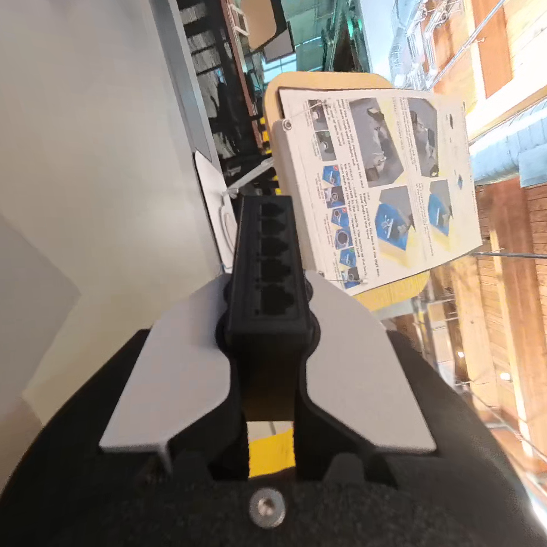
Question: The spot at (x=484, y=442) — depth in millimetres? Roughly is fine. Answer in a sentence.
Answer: The spot at (x=484, y=442) sits 61 mm from the camera.

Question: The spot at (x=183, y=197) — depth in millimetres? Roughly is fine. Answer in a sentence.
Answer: The spot at (x=183, y=197) sits 352 mm from the camera.

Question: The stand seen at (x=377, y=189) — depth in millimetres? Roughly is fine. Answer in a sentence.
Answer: The stand seen at (x=377, y=189) sits 460 mm from the camera.

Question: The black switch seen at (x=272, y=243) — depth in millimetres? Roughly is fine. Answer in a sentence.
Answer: The black switch seen at (x=272, y=243) sits 110 mm from the camera.

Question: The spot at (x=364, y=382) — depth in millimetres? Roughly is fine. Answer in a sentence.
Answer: The spot at (x=364, y=382) sits 74 mm from the camera.

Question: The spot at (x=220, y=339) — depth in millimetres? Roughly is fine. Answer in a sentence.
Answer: The spot at (x=220, y=339) sits 88 mm from the camera.

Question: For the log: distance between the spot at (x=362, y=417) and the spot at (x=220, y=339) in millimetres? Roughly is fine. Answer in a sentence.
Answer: Going straight from the spot at (x=362, y=417) to the spot at (x=220, y=339) covers 44 mm.

